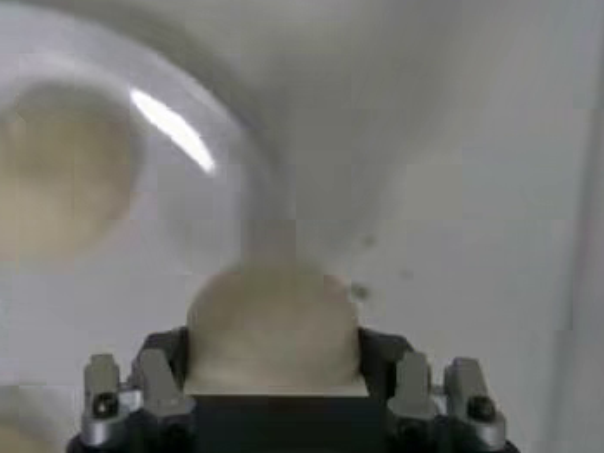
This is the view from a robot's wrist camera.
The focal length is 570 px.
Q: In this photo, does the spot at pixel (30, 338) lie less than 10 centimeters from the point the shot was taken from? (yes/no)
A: no
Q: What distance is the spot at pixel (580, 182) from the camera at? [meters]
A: Around 0.426 meters.
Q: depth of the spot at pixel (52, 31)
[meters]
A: About 0.309 meters from the camera.
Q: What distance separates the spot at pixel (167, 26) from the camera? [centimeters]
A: The camera is 33.7 centimeters from the spot at pixel (167, 26).
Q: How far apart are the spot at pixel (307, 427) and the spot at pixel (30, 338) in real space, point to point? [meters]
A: Just about 0.228 meters.
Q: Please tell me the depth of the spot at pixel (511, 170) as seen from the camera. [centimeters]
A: Close to 42.8 centimeters.
